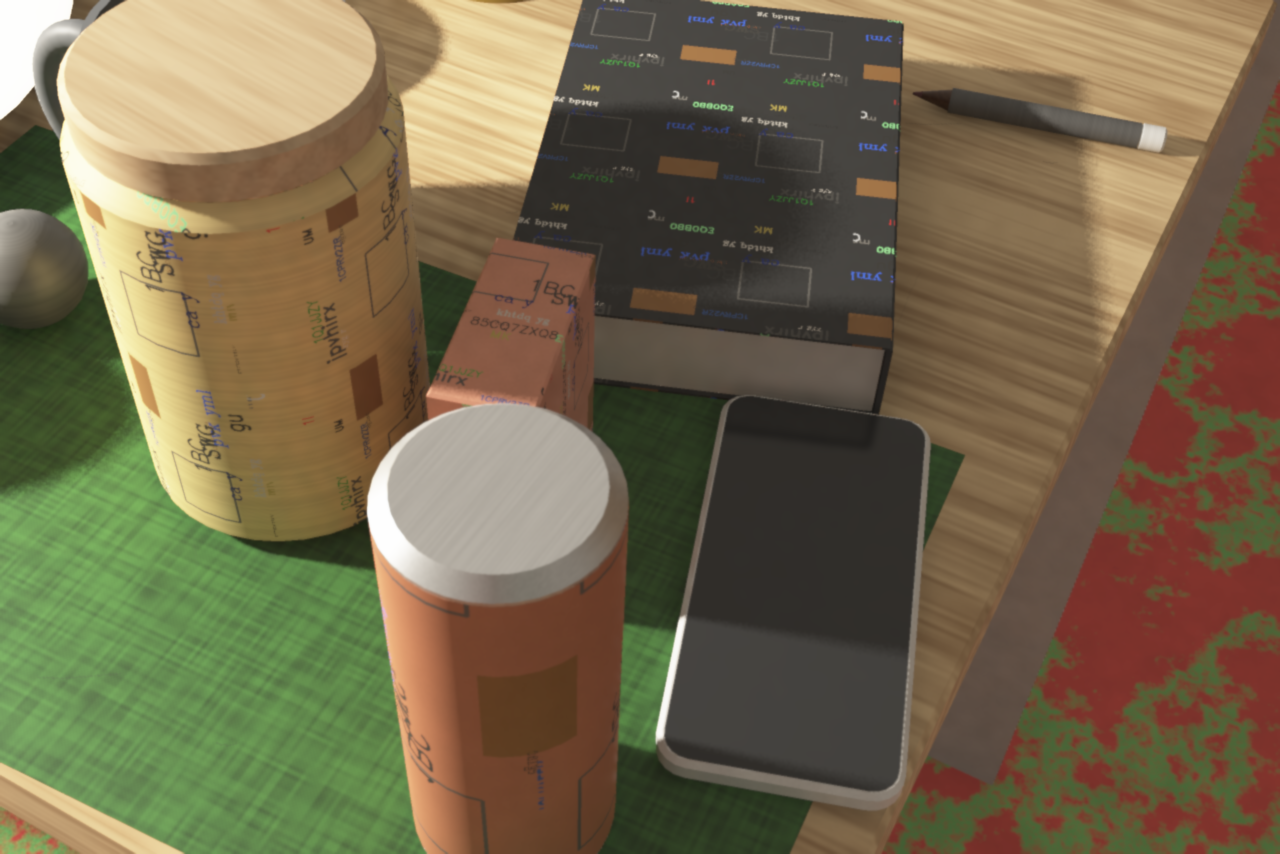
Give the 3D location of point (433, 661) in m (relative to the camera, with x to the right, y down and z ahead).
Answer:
(-0.043, 0.048, 0.318)

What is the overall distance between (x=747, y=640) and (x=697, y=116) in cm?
21.6

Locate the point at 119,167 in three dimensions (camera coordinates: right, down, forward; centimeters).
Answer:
(-12.4, -6.2, 36.8)

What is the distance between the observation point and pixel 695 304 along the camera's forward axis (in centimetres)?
49.8

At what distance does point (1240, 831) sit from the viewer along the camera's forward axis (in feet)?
4.761

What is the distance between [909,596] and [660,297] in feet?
0.414

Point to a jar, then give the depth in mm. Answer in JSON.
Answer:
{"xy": [252, 250], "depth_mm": 378}

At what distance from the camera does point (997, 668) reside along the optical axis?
1.354 m

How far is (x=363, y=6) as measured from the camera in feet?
2.183

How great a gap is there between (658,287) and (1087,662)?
1196mm

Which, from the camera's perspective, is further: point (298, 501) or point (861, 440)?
point (861, 440)

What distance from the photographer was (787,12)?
614 mm

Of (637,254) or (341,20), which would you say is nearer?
(341,20)

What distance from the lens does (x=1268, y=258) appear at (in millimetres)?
2009

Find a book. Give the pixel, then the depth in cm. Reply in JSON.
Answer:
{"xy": [729, 196], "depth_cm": 53.6}

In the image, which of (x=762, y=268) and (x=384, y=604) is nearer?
(x=384, y=604)

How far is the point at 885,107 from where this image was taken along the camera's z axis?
22.59 inches

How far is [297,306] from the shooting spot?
39.6cm

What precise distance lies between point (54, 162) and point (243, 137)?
0.845ft
